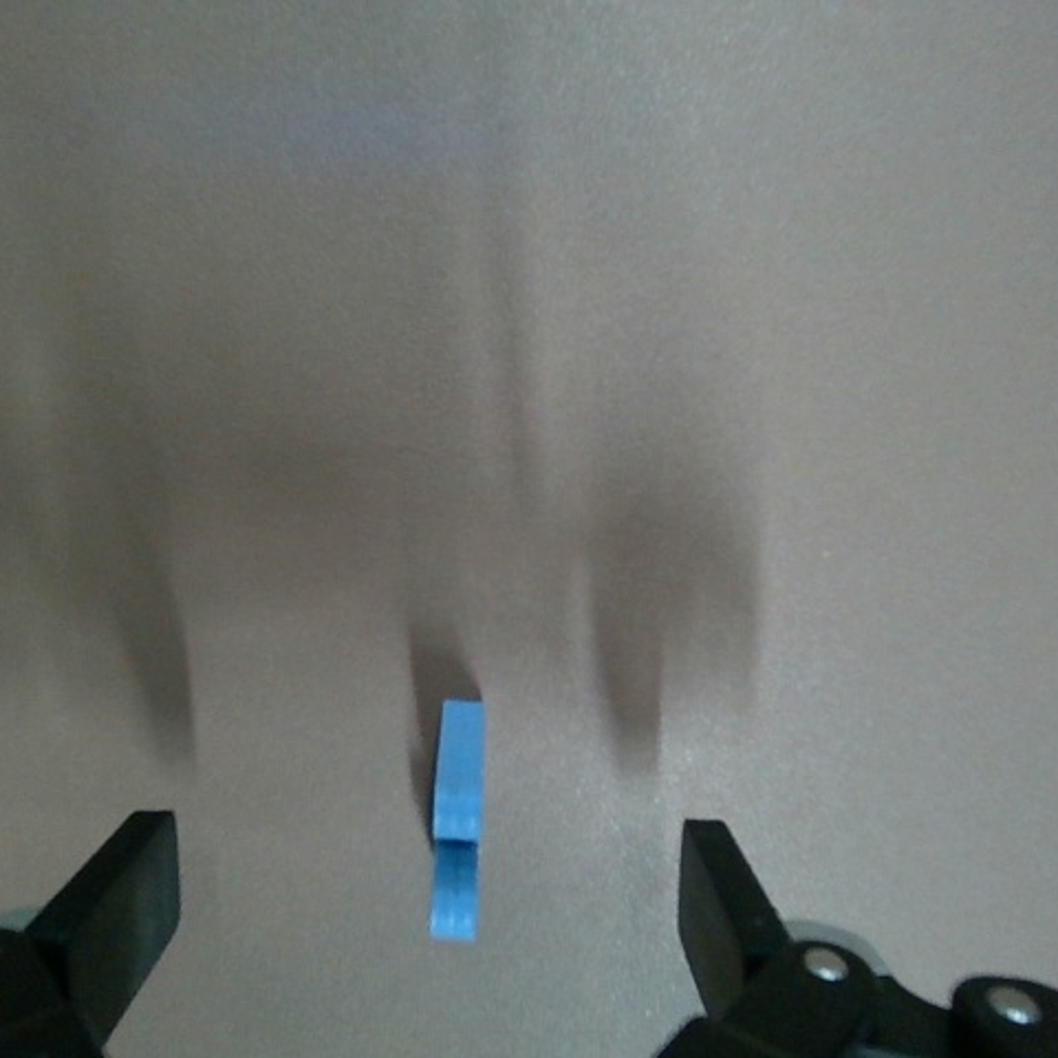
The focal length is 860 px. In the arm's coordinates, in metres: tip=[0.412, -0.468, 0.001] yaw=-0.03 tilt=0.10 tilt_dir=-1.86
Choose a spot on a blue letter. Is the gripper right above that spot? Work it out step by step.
Blue letter: pixel (459, 821)
Going straight down, the gripper lands at: (431, 861)
Offset right in the picture: about 0.007 m
Offset up in the picture: about 0.017 m
Picture right, in the arm's axes = (cos(yaw), sin(yaw)) = (cos(-0.03), sin(-0.03)) = (1.000, -0.030)
Picture up, in the arm's axes = (-sin(yaw), cos(yaw)) = (0.030, 1.000)
Move = offset right * picture right + offset up * picture up = 0.007 * (1.000, -0.030) + 0.017 * (0.030, 1.000) = (0.008, 0.017) m
Goal = tip + move = (0.412, -0.468) + (0.008, 0.017) = (0.420, -0.451) m
Length of the move = sqrt(0.008^2 + 0.017^2) = 0.019 m
Lined up (within 0.02 m)? 0.019 < 0.02, so yes
